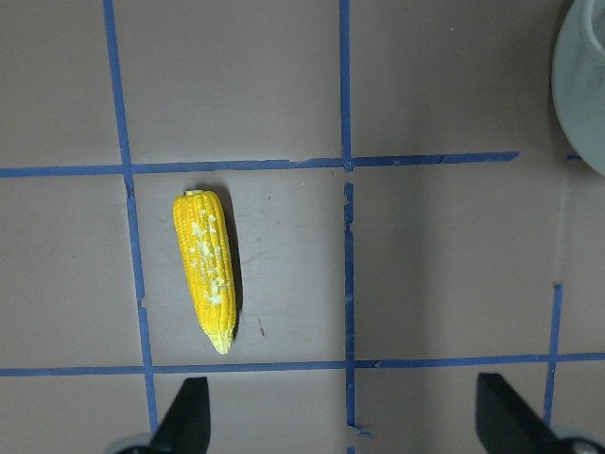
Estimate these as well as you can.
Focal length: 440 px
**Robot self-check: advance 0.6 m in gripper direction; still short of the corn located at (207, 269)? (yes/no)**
No

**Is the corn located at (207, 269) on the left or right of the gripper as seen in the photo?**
left

